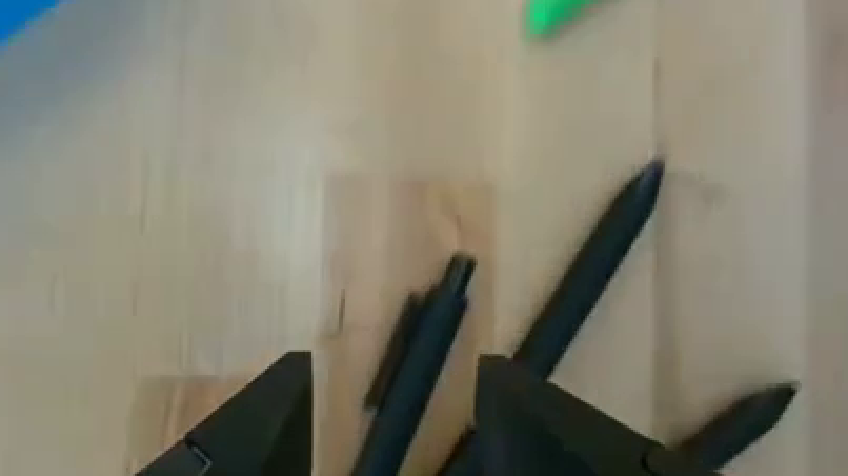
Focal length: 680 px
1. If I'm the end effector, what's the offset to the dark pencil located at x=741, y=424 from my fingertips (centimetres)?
9.6 centimeters right / 4.4 centimeters down / 5.5 centimeters forward
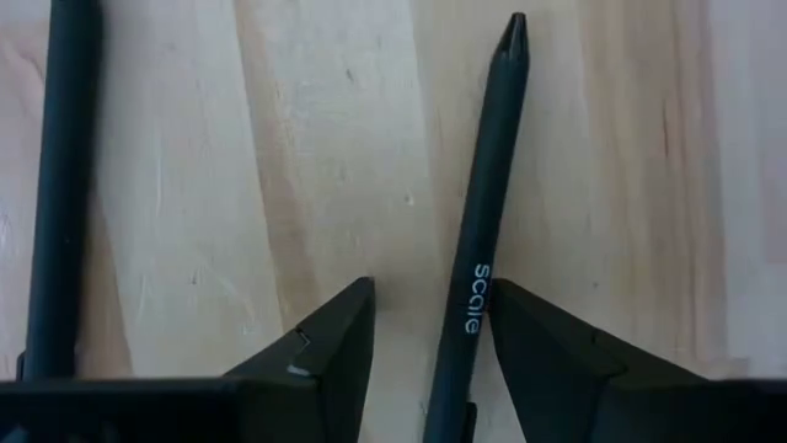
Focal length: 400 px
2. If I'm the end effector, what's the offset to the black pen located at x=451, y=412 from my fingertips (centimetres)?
0.5 centimeters right / 3.0 centimeters down / 1.2 centimeters back
